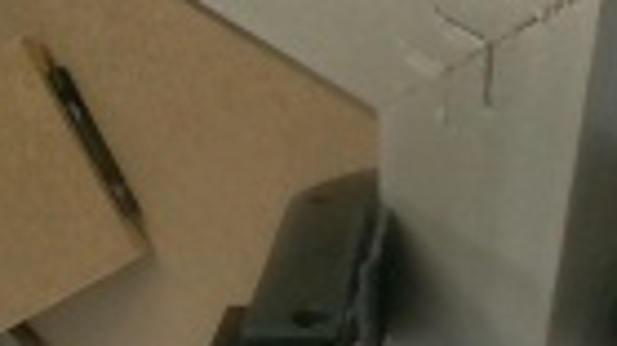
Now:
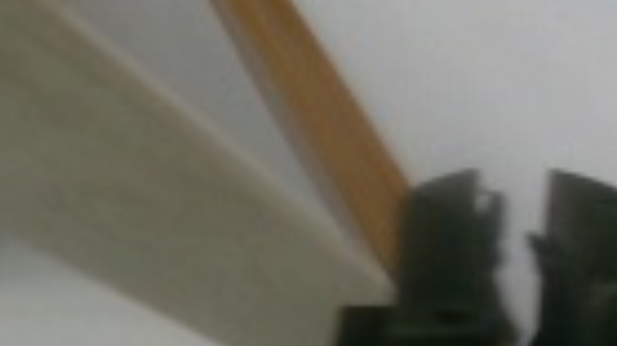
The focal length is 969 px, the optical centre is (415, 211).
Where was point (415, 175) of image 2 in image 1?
hidden
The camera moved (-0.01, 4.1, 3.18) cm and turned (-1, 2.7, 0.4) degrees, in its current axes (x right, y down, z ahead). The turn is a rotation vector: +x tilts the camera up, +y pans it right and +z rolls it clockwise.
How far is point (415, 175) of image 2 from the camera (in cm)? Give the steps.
Match in image 1: hidden, so can't triangulate
Depth ≈ 24.9 cm
